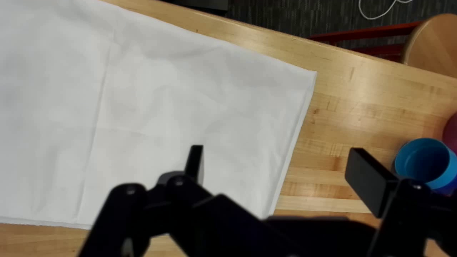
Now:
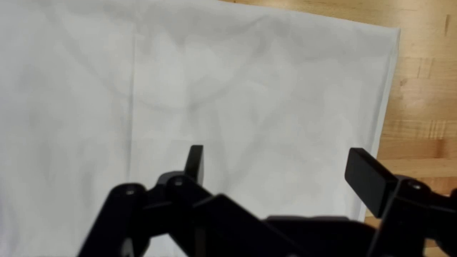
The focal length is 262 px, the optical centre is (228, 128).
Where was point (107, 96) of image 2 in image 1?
[81, 90]
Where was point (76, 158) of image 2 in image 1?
[46, 137]
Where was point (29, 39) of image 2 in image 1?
[18, 32]
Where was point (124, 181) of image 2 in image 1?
[86, 161]
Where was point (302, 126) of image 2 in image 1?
[237, 134]
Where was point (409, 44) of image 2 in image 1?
[323, 84]
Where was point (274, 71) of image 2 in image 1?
[221, 90]
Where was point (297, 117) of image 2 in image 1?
[234, 127]
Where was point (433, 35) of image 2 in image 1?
[341, 80]
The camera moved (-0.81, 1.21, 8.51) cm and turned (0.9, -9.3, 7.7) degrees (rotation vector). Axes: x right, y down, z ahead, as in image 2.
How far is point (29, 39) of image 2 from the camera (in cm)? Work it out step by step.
Match in image 1: (18, 32)
Lens distortion: small
Corrected for the turn = (18, 32) rotated by (-0.9, 9.3, -7.7) degrees = (72, 70)
Parallax in x = 72 - 29 = 43 px
Pixels from centre = 72 - 228 = -156 px
Depth = (focal length × move right - pixels from centre × move ahead) / parallax = (262 × (-0.81) - (-156) × 8.51) / 43 = (-212.22 - (-1327.56)) / 43 = 1115.34 / 43 = 25.9 cm
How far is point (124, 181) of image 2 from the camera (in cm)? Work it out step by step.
Match in image 1: (86, 161)
Lens distortion: small
Corrected for the turn = (86, 161) rotated by (-0.9, 9.3, -7.7) degrees = (142, 178)
Parallax in x = 142 - 124 = 18 px
Pixels from centre = 142 - 228 = -86 px
Depth = (focal length × move right - pixels from centre × move ahead) / parallax = (262 × (-0.81) - (-86) × 8.51) / 18 = (-212.22 - (-731.86)) / 18 = 519.64 / 18 = 28.9 cm
